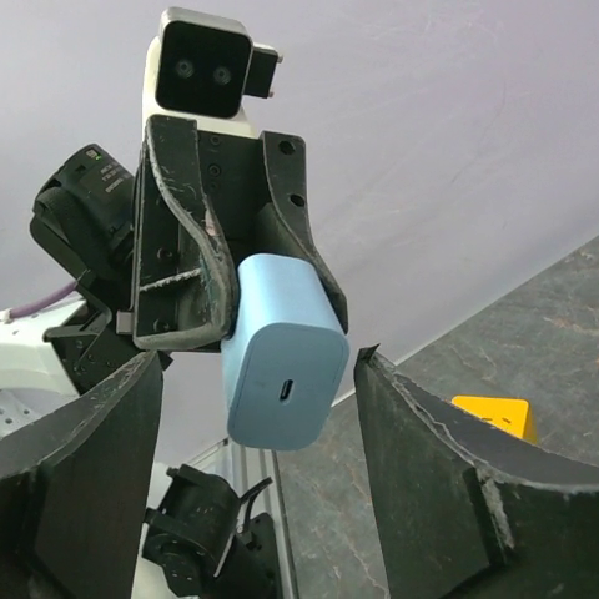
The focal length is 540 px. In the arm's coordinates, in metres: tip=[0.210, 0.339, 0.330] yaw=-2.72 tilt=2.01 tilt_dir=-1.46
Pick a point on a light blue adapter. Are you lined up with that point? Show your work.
Light blue adapter: at (287, 350)
Spot straight below the gripper: (258, 361)
Error right in the image ≈ 0.011 m
Error up in the image ≈ -0.010 m (measured in the arm's xy plane; from this camera angle, the point appears above the landing spot)
Image right, in the arm's axes = (cos(yaw), sin(yaw)) = (cos(-2.72), sin(-2.72)) = (-0.912, -0.409)
Image up, in the arm's axes = (-sin(yaw), cos(yaw)) = (0.409, -0.912)
Move = error right * image right + error up * image up = 0.011 * (-0.912, -0.409) + (-0.010) * (0.409, -0.912) = (-0.014, 0.005) m
Goal = tip + move = (0.210, 0.339) + (-0.014, 0.005) = (0.196, 0.344) m
Distance to move = sqrt((-0.014)^2 + 0.005^2) = 0.015 m
Lined up (within 0.02 m)? 0.015 < 0.02, so yes
